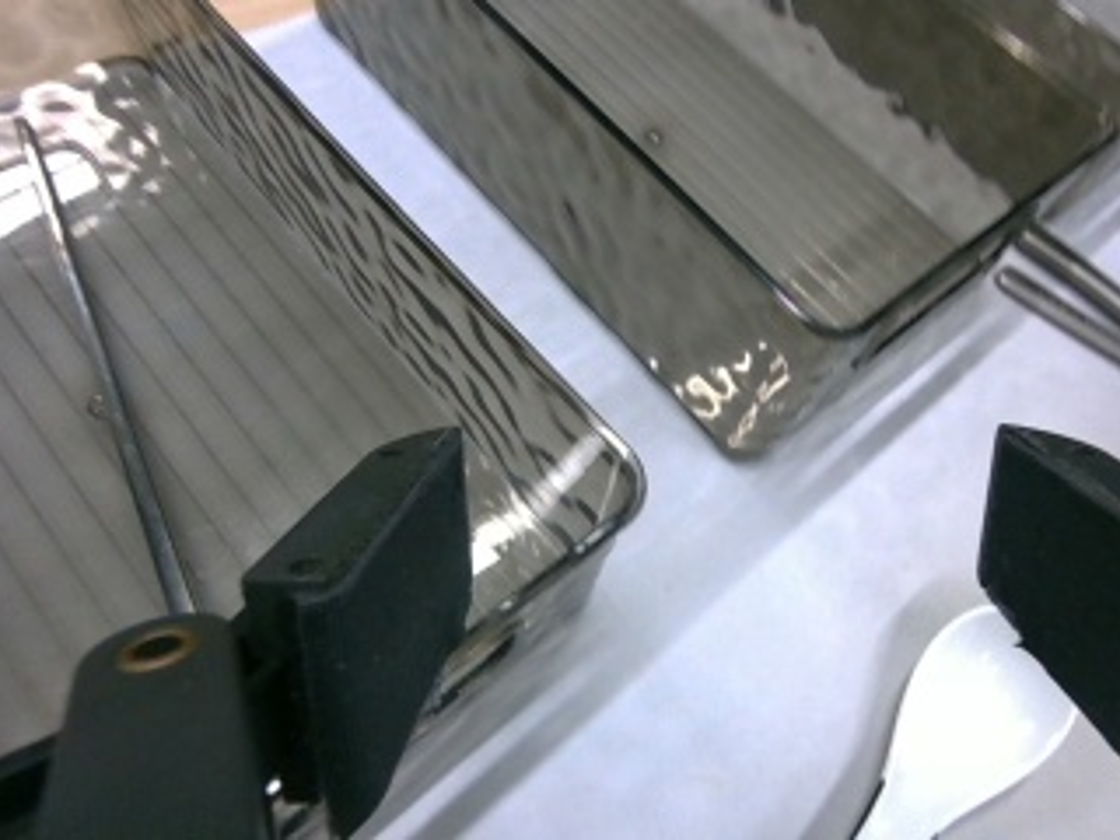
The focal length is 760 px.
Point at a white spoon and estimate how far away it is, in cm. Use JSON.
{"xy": [985, 719], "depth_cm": 21.9}
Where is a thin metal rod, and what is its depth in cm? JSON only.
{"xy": [169, 568], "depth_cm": 19.5}
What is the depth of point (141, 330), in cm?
22.5
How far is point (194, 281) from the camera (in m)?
0.235
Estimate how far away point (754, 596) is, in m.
0.227
